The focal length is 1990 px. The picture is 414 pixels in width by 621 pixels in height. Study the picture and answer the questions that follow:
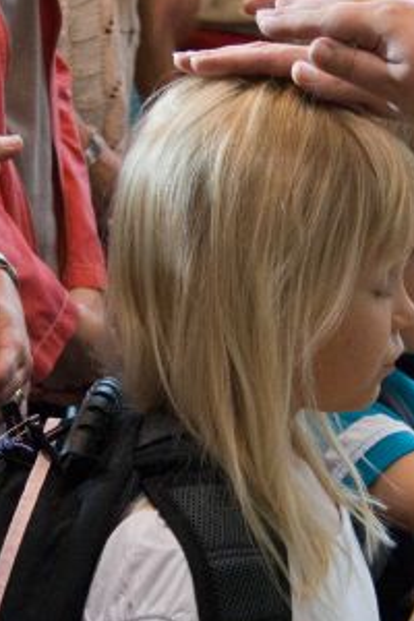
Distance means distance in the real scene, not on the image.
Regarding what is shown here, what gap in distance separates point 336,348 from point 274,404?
8 cm

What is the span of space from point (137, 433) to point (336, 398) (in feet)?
0.57

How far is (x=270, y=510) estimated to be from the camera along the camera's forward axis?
4.92 ft

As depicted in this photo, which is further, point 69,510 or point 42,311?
point 42,311

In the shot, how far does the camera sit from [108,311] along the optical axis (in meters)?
1.63

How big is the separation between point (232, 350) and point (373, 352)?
12 cm

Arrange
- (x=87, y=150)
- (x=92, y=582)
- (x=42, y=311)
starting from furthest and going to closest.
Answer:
(x=87, y=150)
(x=42, y=311)
(x=92, y=582)

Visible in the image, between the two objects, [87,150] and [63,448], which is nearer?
[63,448]

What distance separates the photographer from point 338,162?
60.7 inches

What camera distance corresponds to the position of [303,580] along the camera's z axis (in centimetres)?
147

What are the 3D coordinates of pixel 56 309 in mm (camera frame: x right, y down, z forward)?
(-165, -1, 2188)

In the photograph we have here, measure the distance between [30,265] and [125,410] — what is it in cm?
61

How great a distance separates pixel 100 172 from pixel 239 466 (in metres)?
1.24

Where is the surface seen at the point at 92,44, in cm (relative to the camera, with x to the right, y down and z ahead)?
(-16, -36, 273)

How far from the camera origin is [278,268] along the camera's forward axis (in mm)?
1533

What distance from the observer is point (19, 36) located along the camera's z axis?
2339 millimetres

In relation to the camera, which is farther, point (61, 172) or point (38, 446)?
point (61, 172)

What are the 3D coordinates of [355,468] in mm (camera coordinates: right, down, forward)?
(121, 129, 1618)

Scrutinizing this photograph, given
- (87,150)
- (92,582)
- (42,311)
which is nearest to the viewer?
(92,582)

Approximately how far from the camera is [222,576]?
1.44m

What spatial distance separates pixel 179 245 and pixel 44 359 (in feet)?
2.14

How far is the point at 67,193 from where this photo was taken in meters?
2.41

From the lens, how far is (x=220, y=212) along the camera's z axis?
5.02 feet
